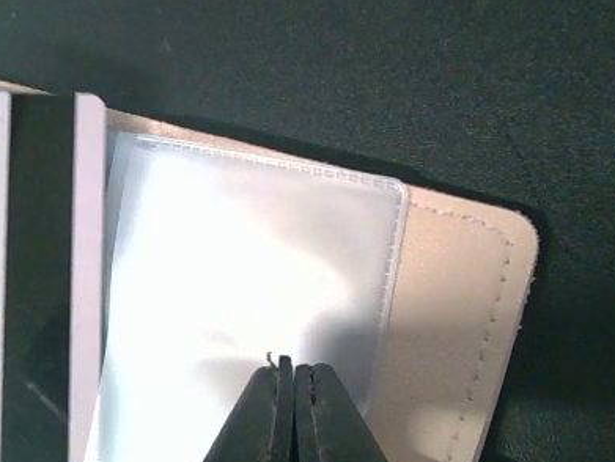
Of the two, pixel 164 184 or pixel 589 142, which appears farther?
pixel 164 184

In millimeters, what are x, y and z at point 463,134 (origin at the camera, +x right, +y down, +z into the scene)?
(23, -15, 93)

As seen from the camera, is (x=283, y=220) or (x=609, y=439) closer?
(x=609, y=439)

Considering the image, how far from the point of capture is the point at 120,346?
12.2 centimetres

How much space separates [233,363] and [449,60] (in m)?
0.063

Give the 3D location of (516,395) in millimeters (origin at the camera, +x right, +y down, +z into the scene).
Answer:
(29, 23, 89)

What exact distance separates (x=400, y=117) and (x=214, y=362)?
0.054 metres

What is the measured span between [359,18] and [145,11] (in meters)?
0.051

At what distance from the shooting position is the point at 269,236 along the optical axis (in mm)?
105

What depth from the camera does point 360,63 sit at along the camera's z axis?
0.102m

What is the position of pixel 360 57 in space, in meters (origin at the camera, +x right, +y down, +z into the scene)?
(0.009, -0.029, 0.102)

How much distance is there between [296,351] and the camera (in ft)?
0.341

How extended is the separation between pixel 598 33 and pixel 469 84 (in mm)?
18

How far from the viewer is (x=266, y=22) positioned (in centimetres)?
11.1

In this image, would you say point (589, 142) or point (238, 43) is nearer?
point (589, 142)

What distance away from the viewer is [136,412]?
0.395ft

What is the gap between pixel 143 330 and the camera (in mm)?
119

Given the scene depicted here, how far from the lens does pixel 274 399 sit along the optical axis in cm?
8.2

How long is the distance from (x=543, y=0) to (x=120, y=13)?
0.088 m

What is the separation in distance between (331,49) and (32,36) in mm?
85

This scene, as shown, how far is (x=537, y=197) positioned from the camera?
0.088 metres
